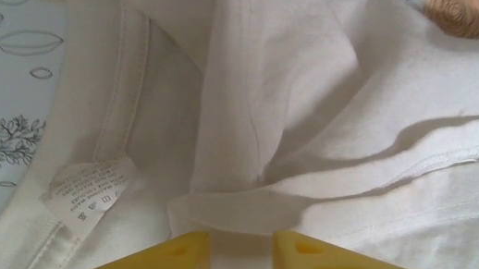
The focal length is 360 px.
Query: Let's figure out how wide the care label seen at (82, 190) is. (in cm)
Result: 2.6 cm wide.
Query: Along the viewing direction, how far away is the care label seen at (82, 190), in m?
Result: It's about 0.126 m away.
